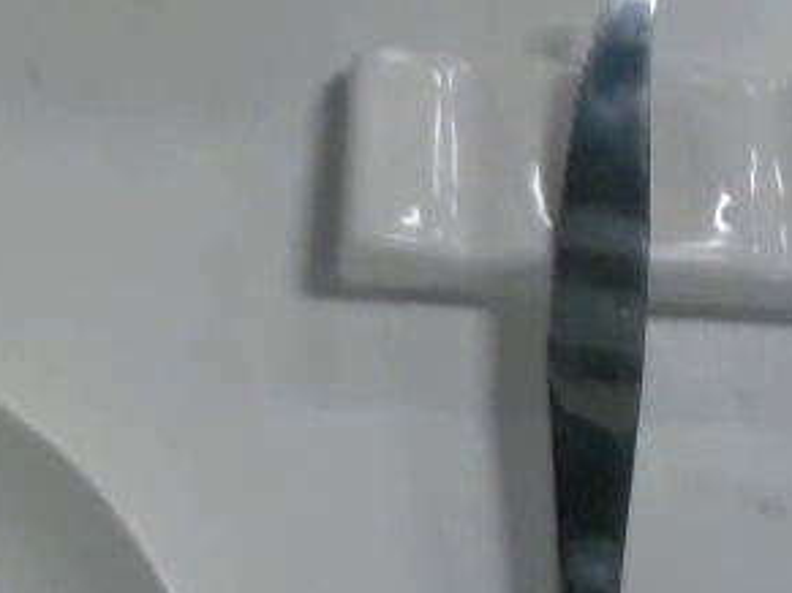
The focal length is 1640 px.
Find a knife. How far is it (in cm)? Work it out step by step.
Position in the image: (600, 455)
Edge pixels: (554, 443), (636, 448)
Size in pixels = √((636 - 554)² + (448 - 443)²) = 82 px
True size ≈ 1.5 cm
Distance from the camera = focal length · true size / size in pixels = 1640 · 1.5 / 82 = 30.0 cm
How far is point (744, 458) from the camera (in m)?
0.31
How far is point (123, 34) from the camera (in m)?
0.32
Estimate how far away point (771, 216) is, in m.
0.30
